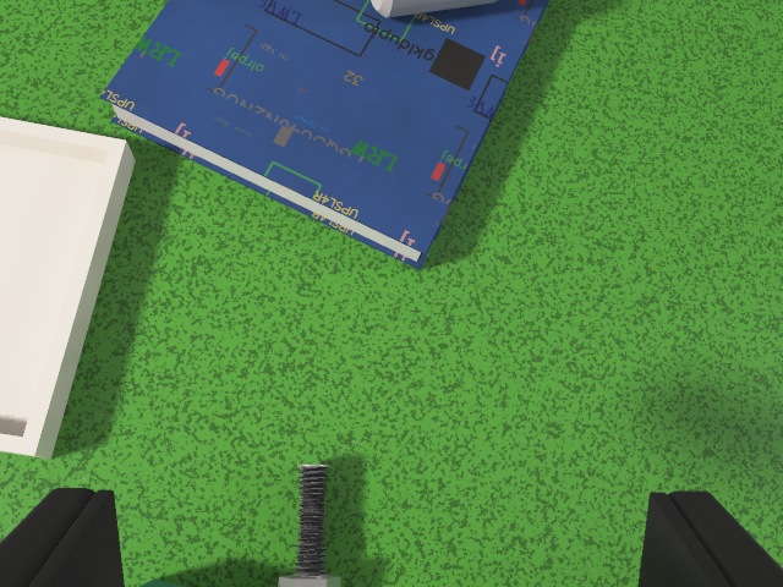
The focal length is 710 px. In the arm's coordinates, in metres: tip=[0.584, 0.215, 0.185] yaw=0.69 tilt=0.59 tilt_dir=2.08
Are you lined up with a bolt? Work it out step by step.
Bolt: at (311, 532)
Spot straight below the gripper: (336, 524)
Error right in the image ≈ -0.008 m
Error up in the image ≈ -0.003 m
Image right, in the arm's axes = (cos(yaw), sin(yaw)) = (cos(0.69), sin(0.69)) = (0.771, 0.637)
Image up, in the arm's axes = (-sin(yaw), cos(yaw)) = (-0.637, 0.771)
Move = error right * image right + error up * image up = -0.008 * (0.771, 0.637) + (-0.003) * (-0.637, 0.771) = (-0.004, -0.007) m
New position = tip + move = (0.584, 0.215) + (-0.004, -0.007) = (0.580, 0.208) m
Length of the move = sqrt((-0.004)^2 + (-0.007)^2) = 0.008 m
Lined up (within 0.02 m)? 0.008 < 0.02, so yes
